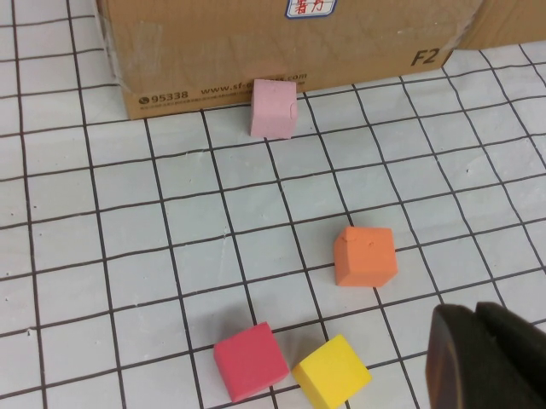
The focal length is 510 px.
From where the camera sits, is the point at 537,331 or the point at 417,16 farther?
the point at 417,16

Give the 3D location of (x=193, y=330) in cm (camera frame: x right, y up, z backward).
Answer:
(-5.5, -8.5, -36.8)

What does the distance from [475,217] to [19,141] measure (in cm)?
38.0

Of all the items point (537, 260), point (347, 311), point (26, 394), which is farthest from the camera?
point (537, 260)

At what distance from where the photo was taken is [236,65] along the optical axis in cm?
40.7

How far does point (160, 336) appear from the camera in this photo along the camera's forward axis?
1.194 feet

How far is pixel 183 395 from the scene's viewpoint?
0.349 meters

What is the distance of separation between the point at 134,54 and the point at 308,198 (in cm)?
17.4

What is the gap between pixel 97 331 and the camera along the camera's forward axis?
36.1cm

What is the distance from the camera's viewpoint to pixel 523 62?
0.524 m

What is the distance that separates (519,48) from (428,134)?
0.527 ft

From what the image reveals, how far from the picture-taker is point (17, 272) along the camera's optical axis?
1.221ft

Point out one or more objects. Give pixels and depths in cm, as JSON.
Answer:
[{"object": "orange cube", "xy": [366, 256], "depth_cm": 36.9}, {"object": "pink cube", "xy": [274, 106], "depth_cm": 42.2}, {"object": "red cube", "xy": [251, 360], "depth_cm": 33.1}, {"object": "yellow cube", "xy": [332, 372], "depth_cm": 33.8}]

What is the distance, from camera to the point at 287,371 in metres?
0.333

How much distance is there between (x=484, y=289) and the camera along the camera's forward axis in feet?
1.337

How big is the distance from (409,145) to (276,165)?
0.123 meters

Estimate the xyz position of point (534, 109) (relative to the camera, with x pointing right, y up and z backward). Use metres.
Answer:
(0.253, 0.098, -0.498)

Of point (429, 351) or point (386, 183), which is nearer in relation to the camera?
point (429, 351)
